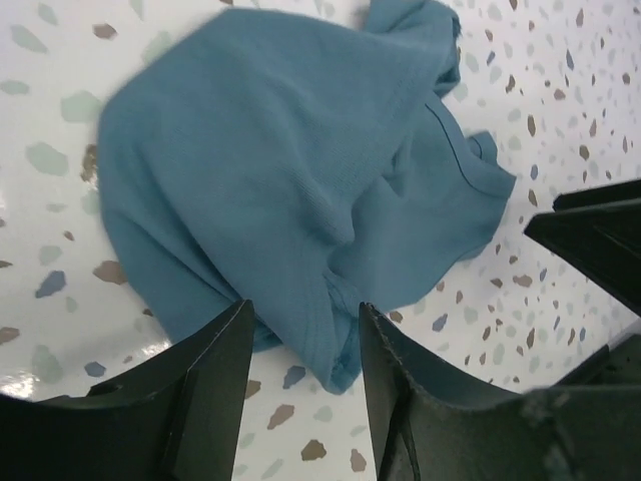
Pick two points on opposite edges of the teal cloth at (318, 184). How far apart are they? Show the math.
True size ≈ 21.8 cm
Edges: (202, 27), (406, 303)
Apparent size = √((406 - 202)² + (303 - 27)²) = 343 px
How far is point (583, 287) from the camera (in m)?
0.434
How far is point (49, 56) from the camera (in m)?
0.191
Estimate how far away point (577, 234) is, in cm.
21.6
